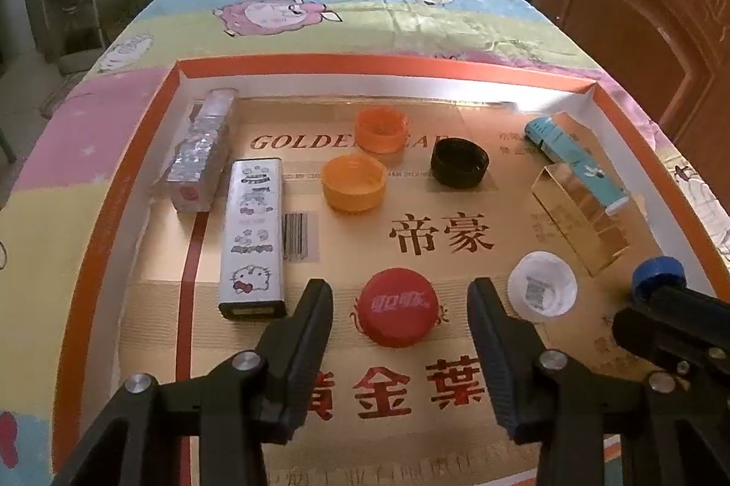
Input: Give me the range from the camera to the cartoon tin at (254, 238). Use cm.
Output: I'd say 13.9 centimetres.
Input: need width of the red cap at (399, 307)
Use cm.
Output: Probably around 3.1 centimetres.
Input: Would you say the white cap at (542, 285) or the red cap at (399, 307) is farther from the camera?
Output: the white cap
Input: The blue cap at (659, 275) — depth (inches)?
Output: 5.8 inches or so.
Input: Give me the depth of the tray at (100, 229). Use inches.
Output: I'd estimate 4.5 inches.
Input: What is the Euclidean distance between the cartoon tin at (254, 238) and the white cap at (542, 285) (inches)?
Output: Best guess: 4.8 inches.
